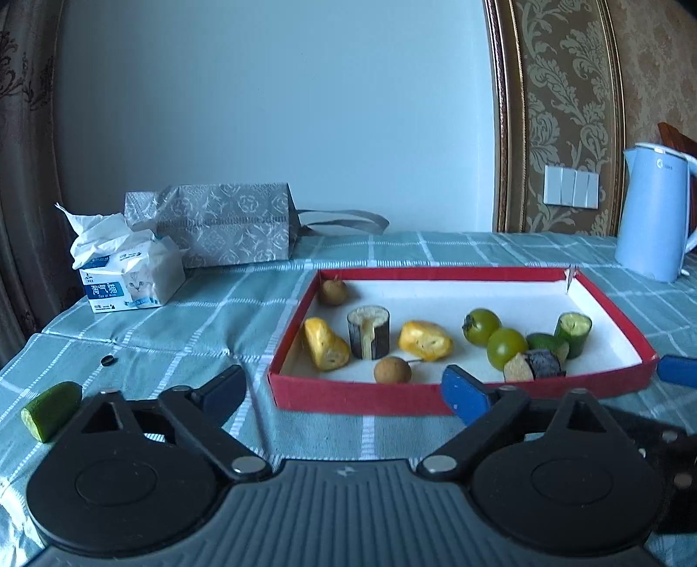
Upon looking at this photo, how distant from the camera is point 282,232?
480 mm

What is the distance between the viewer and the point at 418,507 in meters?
0.048

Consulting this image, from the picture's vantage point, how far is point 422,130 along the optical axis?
66.5 centimetres

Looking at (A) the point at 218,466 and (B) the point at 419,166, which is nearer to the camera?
(A) the point at 218,466

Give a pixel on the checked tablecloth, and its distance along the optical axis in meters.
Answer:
(209, 323), 0.337 meters

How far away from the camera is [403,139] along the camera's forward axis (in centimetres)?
67.7

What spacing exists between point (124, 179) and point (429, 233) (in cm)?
81.7

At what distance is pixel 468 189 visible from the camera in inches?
28.11

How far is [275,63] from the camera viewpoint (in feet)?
2.013

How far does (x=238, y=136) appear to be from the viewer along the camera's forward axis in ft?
2.259

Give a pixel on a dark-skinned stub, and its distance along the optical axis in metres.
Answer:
(368, 332), 0.256 metres

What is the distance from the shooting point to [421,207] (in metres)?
0.740

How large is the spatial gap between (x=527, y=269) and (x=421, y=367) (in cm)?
19.9

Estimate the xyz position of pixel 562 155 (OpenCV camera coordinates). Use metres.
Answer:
(0.501, -0.312, 0.584)

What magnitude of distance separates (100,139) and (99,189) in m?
0.152

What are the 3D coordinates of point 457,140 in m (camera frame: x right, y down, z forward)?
(0.260, -0.347, 0.668)

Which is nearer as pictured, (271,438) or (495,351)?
(271,438)

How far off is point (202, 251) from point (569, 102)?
83.3 centimetres

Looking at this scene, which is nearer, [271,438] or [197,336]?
[271,438]
